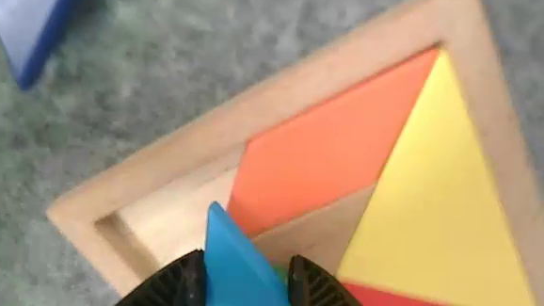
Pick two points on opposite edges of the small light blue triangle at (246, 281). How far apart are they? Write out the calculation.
Physical span ≈ 2.2 cm
Endpoints: (206, 278), (286, 284)
Apparent span = √((286 − 206)² + (284 − 278)²) = 80 px
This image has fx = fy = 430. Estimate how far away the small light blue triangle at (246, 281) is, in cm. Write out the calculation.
Distance from the camera = focal length × physical span ÷ apparent span = 430 × 2.2 ÷ 80 = 11.8 cm
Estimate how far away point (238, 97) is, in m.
0.113
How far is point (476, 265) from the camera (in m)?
0.129
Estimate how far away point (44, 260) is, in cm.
14.5
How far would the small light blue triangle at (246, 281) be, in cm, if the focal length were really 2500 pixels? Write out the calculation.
Distance from the camera = focal length × physical span ÷ apparent span = 2500 × 2.2 ÷ 80 = 68.8 cm
